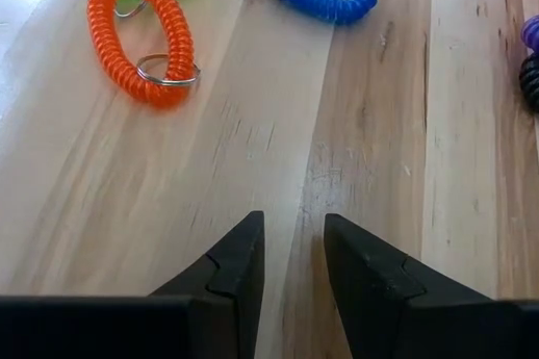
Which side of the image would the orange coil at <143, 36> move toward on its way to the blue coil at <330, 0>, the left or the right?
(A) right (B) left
A
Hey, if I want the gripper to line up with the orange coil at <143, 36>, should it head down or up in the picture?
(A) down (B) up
B
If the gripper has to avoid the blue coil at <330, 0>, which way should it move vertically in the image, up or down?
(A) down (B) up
A
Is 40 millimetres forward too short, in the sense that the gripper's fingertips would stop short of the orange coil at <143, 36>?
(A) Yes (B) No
A
